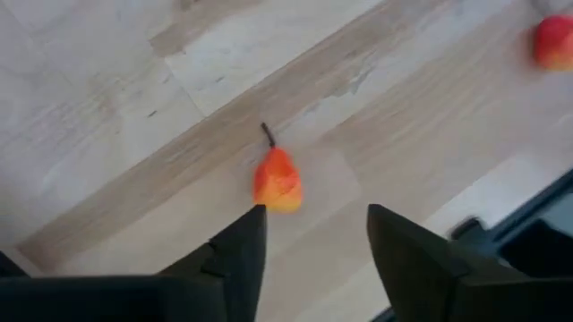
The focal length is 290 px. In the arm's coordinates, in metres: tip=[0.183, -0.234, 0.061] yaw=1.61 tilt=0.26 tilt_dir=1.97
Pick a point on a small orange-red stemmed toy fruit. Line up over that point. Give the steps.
Small orange-red stemmed toy fruit: pixel (277, 191)
Spot straight below the gripper: (283, 173)
Error right in the image: about -0.003 m
Error up in the image: about -0.009 m
Image right, in the arm's axes = (cos(yaw), sin(yaw)) = (cos(1.61), sin(1.61)) = (-0.039, 0.999)
Image up, in the arm's axes = (-sin(yaw), cos(yaw)) = (-0.999, -0.039)
Move = error right * image right + error up * image up = -0.003 * (-0.039, 0.999) + (-0.009) * (-0.999, -0.039) = (0.009, -0.003) m
Target = tip + move = (0.183, -0.234) + (0.009, -0.003) = (0.192, -0.237) m
Length of the move = sqrt(0.009^2 + (-0.003)^2) = 0.009 m
Lined up before moving (within 0.02 m)? 0.009 < 0.02, so yes
